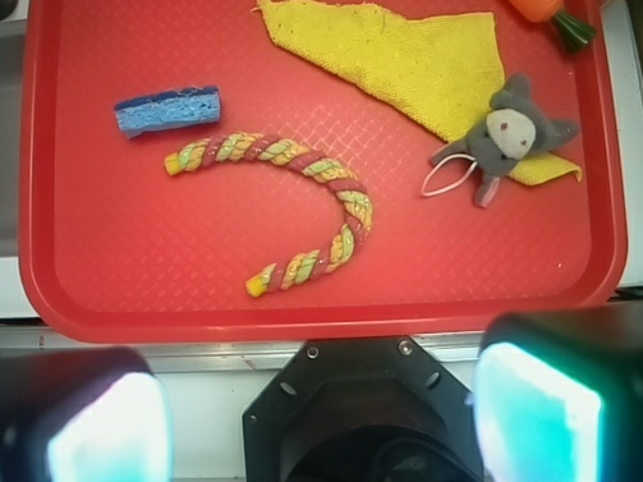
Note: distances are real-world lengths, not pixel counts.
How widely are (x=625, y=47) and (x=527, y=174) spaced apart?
5.68 inches

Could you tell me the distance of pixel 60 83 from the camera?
0.938 feet

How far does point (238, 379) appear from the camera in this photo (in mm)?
284

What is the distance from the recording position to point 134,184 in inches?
11.14

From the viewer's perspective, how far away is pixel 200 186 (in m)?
0.283

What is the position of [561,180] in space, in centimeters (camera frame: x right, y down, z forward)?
(17.0, -4.2, 29.0)

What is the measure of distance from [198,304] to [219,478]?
11.9 centimetres

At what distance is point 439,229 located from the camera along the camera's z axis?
0.938ft

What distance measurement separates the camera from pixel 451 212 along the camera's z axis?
0.286m

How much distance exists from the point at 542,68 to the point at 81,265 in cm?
35.3

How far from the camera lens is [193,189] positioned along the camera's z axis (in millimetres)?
283

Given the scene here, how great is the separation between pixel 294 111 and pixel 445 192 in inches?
4.62

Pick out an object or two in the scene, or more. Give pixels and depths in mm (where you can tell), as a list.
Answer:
- blue sponge [168, 110]: 262 mm
- striped rope toy [357, 210]
- red tray [65, 169]: 283 mm
- yellow cloth [412, 62]: 280 mm
- gray animal [510, 139]: 245 mm

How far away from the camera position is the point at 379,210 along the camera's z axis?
28.5cm

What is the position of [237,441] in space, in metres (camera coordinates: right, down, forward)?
(-0.057, 0.135, 0.284)
